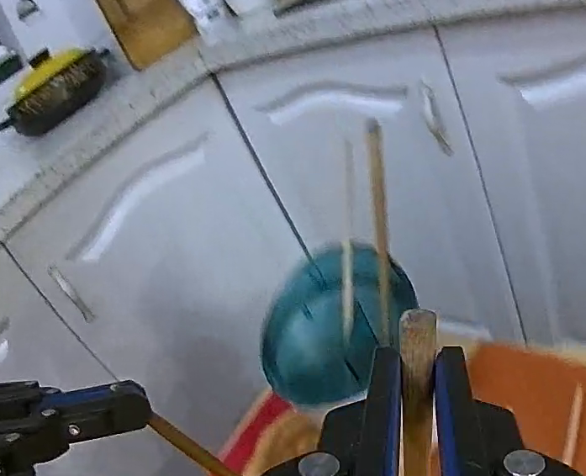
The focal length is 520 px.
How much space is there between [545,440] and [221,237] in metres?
0.705

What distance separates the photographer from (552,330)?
0.801 meters

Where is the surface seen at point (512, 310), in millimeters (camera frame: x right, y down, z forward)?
(376, 129, 834)

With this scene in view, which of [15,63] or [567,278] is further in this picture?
[15,63]

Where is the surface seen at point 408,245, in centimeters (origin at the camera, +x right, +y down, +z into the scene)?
(19.9, 1.3, 88.4)

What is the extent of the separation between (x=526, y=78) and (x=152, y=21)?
82.6cm

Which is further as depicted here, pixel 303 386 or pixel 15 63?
pixel 15 63

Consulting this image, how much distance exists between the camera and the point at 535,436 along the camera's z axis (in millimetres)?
338

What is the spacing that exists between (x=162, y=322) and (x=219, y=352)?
143mm

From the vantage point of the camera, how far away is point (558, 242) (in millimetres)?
670

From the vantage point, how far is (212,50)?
0.814 m

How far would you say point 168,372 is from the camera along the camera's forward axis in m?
0.878

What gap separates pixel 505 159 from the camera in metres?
0.638

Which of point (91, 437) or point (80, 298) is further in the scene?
point (80, 298)

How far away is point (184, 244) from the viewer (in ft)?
2.911

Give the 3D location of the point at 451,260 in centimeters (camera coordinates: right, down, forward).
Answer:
(26.4, 3.8, 84.2)

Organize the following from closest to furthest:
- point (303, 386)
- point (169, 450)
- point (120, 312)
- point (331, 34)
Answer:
1. point (303, 386)
2. point (331, 34)
3. point (120, 312)
4. point (169, 450)

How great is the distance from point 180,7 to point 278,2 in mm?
256

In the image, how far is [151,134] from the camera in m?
0.819

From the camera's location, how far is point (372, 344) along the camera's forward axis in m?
0.393

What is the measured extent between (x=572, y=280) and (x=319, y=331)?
497 millimetres

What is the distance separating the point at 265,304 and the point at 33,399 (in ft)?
2.656

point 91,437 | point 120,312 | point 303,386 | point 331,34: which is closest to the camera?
point 91,437
